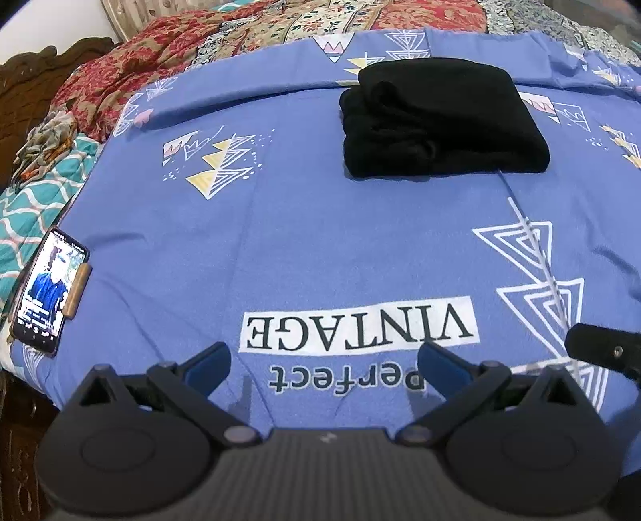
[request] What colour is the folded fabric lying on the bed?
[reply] Black
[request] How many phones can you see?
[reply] One
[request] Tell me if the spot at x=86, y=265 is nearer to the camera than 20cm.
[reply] no
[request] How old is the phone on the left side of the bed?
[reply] Can't tell from a photo
